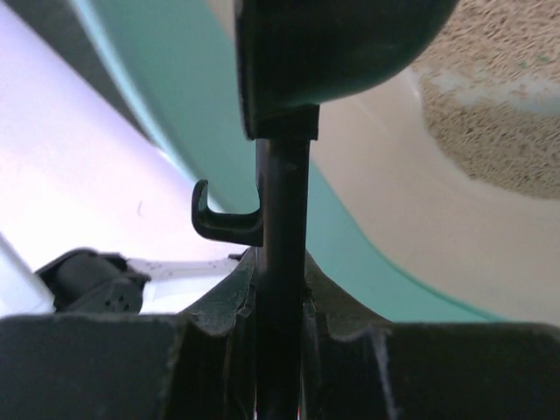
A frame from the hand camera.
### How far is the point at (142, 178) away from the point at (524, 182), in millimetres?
730 mm

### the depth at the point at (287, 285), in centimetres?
9.5 cm

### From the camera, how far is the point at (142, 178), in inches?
30.5 in

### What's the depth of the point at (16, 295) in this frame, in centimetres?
29.5 cm

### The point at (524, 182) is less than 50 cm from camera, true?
Yes

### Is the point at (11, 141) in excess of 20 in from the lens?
Yes

